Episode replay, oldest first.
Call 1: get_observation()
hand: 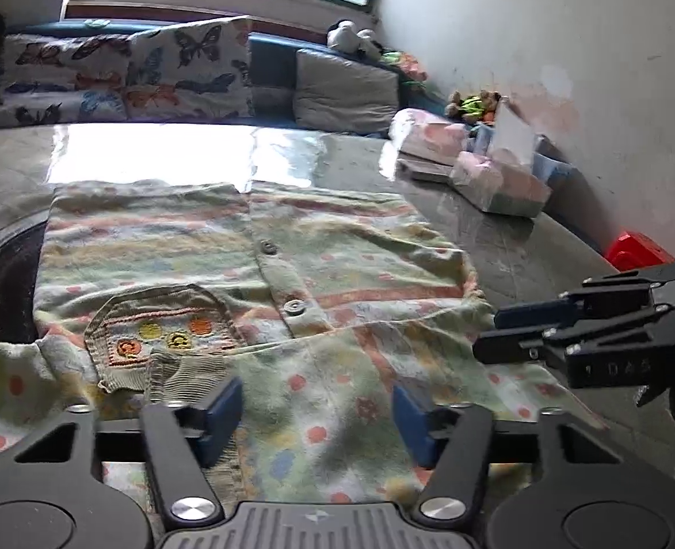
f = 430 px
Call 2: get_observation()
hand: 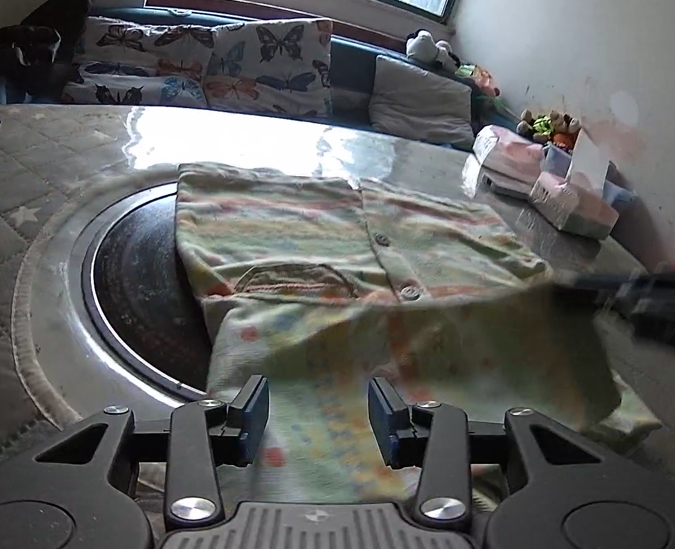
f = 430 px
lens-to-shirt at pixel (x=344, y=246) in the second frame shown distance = 0.34 m
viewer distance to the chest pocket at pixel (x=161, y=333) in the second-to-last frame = 0.22 m
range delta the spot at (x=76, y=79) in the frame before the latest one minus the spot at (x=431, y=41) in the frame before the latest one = -0.99 m
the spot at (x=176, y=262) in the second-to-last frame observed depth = 0.27 m
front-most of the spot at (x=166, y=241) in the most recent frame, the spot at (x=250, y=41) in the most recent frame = the spot at (x=166, y=241) in the most recent frame
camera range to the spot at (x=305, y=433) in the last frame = 0.17 m
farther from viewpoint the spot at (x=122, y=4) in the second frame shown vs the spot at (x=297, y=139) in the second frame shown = the spot at (x=122, y=4) in the second frame shown
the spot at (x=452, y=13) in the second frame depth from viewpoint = 2.70 m
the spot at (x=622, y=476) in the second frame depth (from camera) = 0.06 m
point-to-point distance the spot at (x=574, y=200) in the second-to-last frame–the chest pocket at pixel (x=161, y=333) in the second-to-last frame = 1.97 m
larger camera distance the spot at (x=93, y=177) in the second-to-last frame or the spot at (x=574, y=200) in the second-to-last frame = the spot at (x=574, y=200) in the second-to-last frame
